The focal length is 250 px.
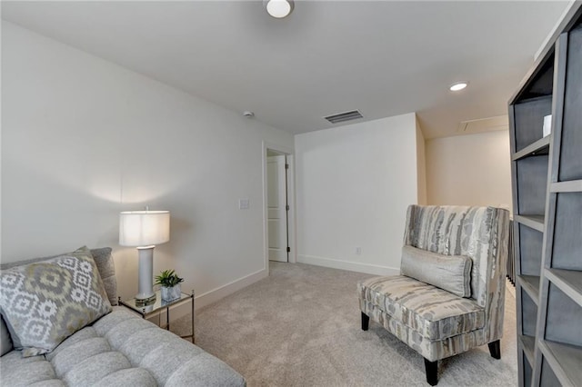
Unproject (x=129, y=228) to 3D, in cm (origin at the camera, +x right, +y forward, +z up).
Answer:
(-113, 176, -25)

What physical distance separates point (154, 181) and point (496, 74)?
3.28 m

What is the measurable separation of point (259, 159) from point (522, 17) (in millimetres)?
2806

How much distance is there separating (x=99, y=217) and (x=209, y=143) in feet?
4.27

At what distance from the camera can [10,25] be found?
1.56 metres

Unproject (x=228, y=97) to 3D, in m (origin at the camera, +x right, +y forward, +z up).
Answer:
(-0.68, 2.71, 1.04)

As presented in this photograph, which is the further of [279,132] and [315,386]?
[279,132]

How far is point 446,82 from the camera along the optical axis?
96.4 inches

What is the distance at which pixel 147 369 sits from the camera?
3.06ft

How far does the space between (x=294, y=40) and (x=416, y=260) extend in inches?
74.1

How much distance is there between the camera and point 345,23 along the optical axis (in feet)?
5.24

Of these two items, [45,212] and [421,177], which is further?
[421,177]

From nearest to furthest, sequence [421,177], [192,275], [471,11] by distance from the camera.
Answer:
[471,11] < [192,275] < [421,177]

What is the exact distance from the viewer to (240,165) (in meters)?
3.23

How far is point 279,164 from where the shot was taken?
4.45 meters

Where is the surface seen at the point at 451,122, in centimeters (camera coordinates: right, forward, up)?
(244, 379, 108)

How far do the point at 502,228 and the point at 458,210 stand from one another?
306 mm

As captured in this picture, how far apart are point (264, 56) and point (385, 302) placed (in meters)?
2.05

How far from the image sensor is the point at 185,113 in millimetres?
2570

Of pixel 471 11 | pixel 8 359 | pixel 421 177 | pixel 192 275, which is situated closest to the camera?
pixel 8 359

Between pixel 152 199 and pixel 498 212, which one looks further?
pixel 152 199

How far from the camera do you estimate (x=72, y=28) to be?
5.32 ft

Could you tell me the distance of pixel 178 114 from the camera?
2.51 metres
